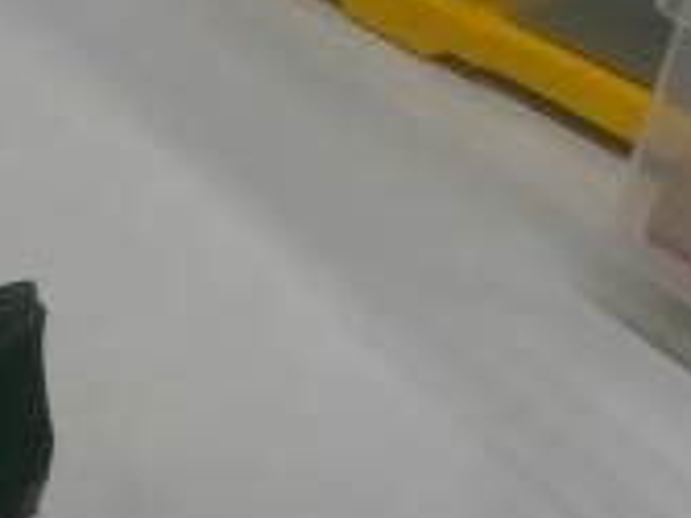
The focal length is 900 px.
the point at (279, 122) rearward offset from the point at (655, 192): 10cm
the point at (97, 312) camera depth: 23cm
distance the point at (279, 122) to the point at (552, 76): 10cm
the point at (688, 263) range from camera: 21cm
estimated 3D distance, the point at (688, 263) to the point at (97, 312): 15cm
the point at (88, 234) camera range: 25cm
